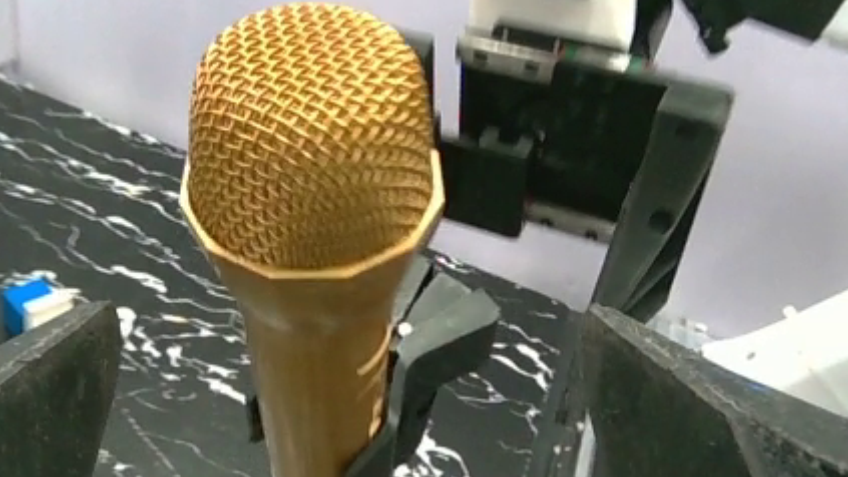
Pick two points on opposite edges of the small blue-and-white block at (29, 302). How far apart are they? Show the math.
Physical size ≈ 5.7 cm
Opposite edges: (2, 312), (71, 289)
Apparent size = √((71 - 2)² + (312 - 289)²) = 73 px
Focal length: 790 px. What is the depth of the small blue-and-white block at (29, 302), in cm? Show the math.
Depth = focal length · physical size / apparent size = 790 · 5.7 / 73 = 61.7 cm
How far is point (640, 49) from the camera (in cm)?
32.9
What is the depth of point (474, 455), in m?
0.601
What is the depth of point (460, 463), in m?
0.591
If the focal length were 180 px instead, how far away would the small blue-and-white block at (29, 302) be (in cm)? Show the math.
Depth = focal length · physical size / apparent size = 180 · 5.7 / 73 = 14.1 cm
